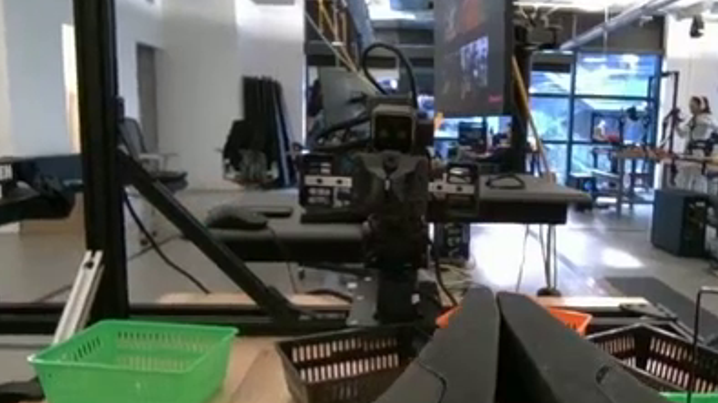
What's the distance from my viewpoint to point x=682, y=247? -> Around 15.9 ft.
How far away does point x=237, y=394 sit from the point where this was shot? -> Around 2.0 ft.
is the camera less than 0.9 ft away from point x=206, y=392
True or false? -> False.
Please report the distance between the lens and point x=168, y=24. -> Around 18.4 ft.
closer to camera: point x=141, y=298 or point x=673, y=307? -> Point x=141, y=298.
the depth at point x=618, y=22? -> Around 16.7 ft.
What's the distance between point x=673, y=307 and point x=206, y=392? -> Around 11.8 ft.
